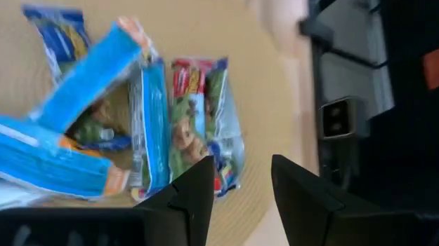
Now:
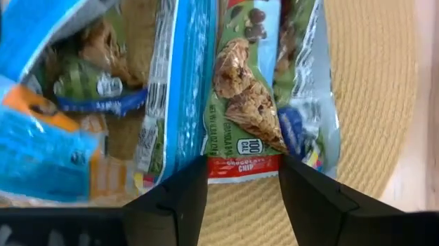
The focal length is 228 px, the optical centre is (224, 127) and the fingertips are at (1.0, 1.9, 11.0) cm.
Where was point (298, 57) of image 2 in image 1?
[216, 113]
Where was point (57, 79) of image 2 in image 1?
[77, 130]
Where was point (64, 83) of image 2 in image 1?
[81, 132]
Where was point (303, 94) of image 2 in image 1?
[222, 134]
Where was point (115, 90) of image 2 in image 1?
[110, 136]
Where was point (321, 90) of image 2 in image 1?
[233, 131]
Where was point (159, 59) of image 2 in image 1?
[136, 121]
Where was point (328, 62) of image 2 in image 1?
[235, 114]
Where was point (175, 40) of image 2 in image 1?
[144, 109]
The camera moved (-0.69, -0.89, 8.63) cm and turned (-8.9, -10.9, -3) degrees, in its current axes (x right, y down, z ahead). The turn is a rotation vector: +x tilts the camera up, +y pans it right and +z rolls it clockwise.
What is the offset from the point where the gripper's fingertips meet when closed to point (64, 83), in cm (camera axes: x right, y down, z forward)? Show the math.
In image 1: (81, 132)
Lens distortion: small
Corrected for the turn = (81, 132) rotated by (8.9, 10.9, 3) degrees = (135, 92)
Parallax in x = 135 - 64 = 71 px
Pixels from centre = 135 - 224 = -89 px
Depth = (focal length * move right - pixels from centre * move ahead) / parallax = (228 * (-0.69) - (-89) * 8.63) / 71 = (-157.32 - (-768.07)) / 71 = 610.75 / 71 = 8.6 cm
Right of the camera = (x - centre x) * depth / focal length = (64 - 224) * 8.6 / 228 = -6.0 cm
Down from the camera = (y - centre y) * depth / focal length = (83 - 127) * 8.6 / 228 = -1.7 cm
From the fingertips = (right, down, depth) - fingertips = (-6.0, -1.7, 8.6) - (1.0, 1.9, 11.0) = (-7.0, -3.6, -2.4) cm
Between the fingers? no
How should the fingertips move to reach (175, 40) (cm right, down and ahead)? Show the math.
In image 1: (144, 109)
Lens distortion: small
Corrected for the turn = (144, 109) rotated by (8.9, 10.9, 3) degrees = (191, 71)
Parallax in y = 71 - 40 = 31 px
Pixels from centre = 71 - 127 = -56 px
Depth = (focal length * move down - pixels from centre * move ahead) / parallax = (228 * (-0.89) - (-56) * 8.63) / 31 = (-202.92 - (-483.28)) / 31 = 280.36 / 31 = 9.0 cm
Right of the camera = (x - centre x) * depth / focal length = (175 - 224) * 9.0 / 228 = -1.9 cm
Down from the camera = (y - centre y) * depth / focal length = (40 - 127) * 9.0 / 228 = -3.4 cm
From the fingertips = (right, down, depth) - fingertips = (-1.9, -3.4, 9.0) - (1.0, 1.9, 11.0) = (-2.9, -5.3, -2.0) cm
Between the fingers? no
